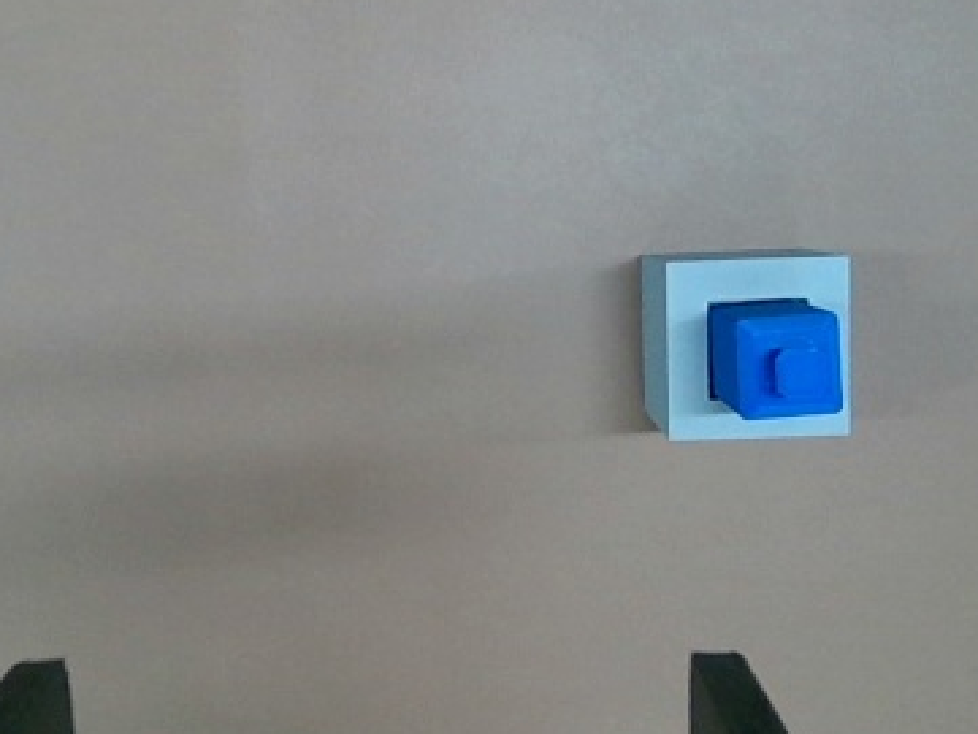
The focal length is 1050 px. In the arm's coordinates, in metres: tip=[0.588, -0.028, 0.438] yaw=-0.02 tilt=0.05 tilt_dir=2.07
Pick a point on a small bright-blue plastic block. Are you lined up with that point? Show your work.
Small bright-blue plastic block: pixel (773, 364)
Spot straight below the gripper: (464, 319)
Gap right in the image: about 0.139 m
Gap up in the image: about -0.006 m
Image right, in the arm's axes = (cos(yaw), sin(yaw)) = (cos(-0.02), sin(-0.02)) = (1.000, -0.020)
Image up, in the arm's axes = (-sin(yaw), cos(yaw)) = (0.020, 1.000)
Move = gap right * image right + gap up * image up = 0.139 * (1.000, -0.020) + (-0.006) * (0.020, 1.000) = (0.139, -0.009) m
New position = tip + move = (0.588, -0.028) + (0.139, -0.009) = (0.727, -0.037) m
Length of the move = sqrt(0.139^2 + (-0.009)^2) = 0.139 m
Lined up (within 0.02 m)? 0.139 >= 0.02, so no
